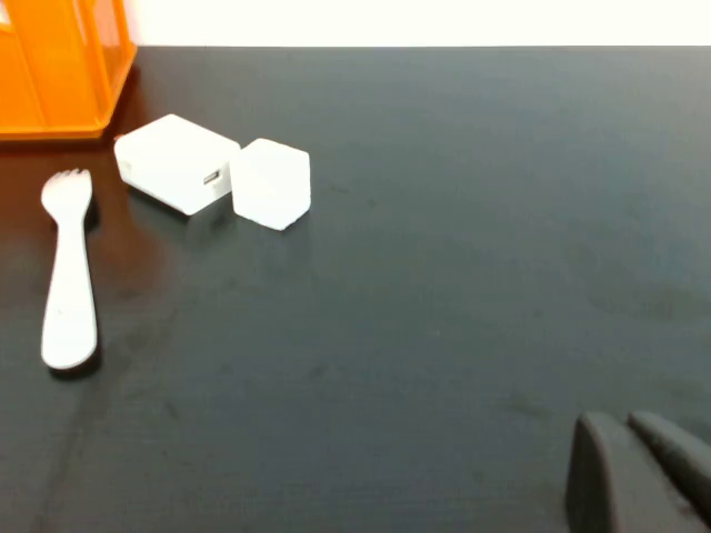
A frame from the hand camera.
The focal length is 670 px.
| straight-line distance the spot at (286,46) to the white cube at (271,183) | 0.26 metres |
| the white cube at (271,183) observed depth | 0.35 metres |
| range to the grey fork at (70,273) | 0.32 metres |
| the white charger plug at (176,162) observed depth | 0.36 metres |
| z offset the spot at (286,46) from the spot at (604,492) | 0.47 metres |
